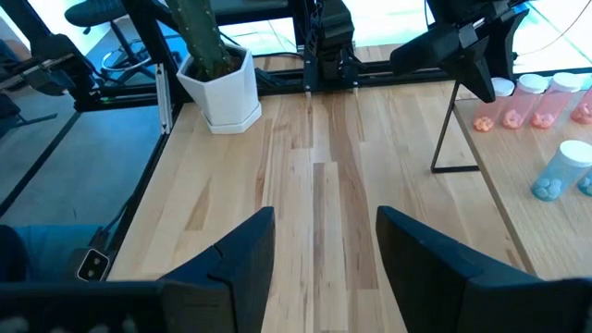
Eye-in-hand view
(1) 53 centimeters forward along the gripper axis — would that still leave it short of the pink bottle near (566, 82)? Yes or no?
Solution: no
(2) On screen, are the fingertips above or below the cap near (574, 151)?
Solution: below
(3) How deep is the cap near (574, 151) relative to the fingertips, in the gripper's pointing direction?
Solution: 14.8 centimeters
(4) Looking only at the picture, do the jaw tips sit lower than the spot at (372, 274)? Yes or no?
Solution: no
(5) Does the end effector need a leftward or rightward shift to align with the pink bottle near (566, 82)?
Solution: right
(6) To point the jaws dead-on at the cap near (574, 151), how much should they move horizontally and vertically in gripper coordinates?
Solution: right 22.3 centimeters, then down 2.2 centimeters
